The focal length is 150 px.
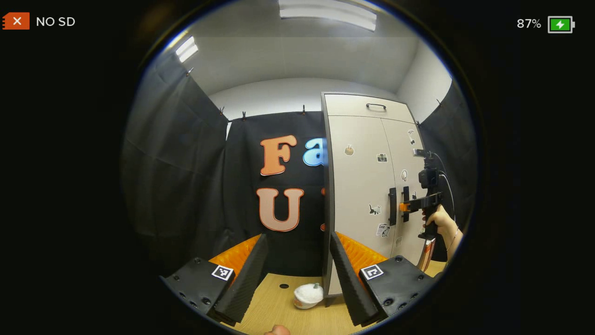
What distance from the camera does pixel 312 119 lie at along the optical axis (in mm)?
1147

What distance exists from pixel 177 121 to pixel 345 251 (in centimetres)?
118.8

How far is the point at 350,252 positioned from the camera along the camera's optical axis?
98 mm

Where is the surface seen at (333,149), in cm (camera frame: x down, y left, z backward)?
(-8.5, -13.6, -52.9)

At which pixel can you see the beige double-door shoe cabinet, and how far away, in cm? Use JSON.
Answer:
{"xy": [358, 185], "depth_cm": 48.2}

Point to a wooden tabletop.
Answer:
[274, 312]

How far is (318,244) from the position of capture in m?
0.85

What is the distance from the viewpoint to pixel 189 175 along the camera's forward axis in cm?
91.0

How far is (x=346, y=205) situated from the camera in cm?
46.9

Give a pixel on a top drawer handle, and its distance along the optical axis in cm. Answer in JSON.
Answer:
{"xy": [376, 106], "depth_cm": 56.6}

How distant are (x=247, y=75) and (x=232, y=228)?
2829mm

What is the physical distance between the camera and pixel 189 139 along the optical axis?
0.91m

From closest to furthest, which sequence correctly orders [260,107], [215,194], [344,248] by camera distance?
[344,248]
[215,194]
[260,107]

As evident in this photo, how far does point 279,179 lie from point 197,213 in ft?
2.42

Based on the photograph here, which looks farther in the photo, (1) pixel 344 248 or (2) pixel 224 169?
(2) pixel 224 169

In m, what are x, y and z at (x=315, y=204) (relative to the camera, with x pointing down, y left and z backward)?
(0.258, -0.118, -0.923)

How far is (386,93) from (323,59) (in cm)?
142.7

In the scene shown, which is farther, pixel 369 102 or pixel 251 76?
pixel 251 76

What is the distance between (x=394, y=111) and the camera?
54.8 centimetres

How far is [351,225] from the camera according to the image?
17.67 inches
